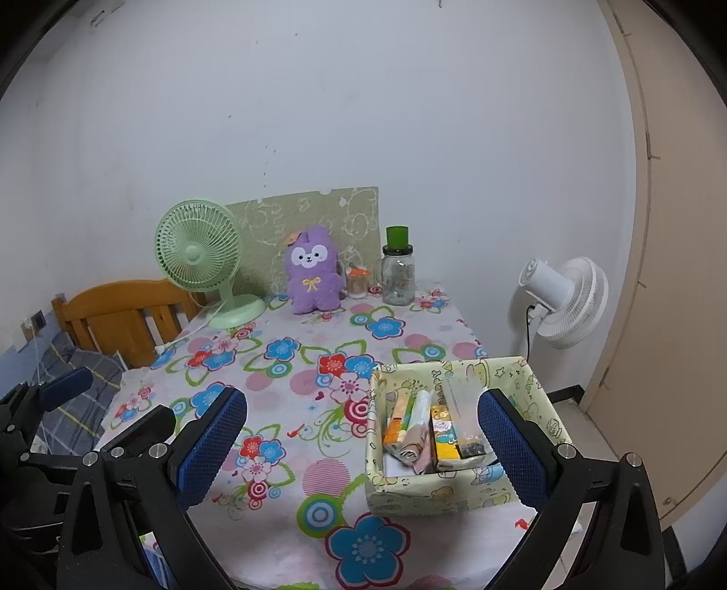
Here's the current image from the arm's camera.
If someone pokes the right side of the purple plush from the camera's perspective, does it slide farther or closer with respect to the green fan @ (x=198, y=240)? closer
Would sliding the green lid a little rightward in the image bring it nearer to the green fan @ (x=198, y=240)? no
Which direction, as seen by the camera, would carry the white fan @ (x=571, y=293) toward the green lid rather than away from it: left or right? left
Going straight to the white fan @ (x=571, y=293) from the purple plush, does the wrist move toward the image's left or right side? right
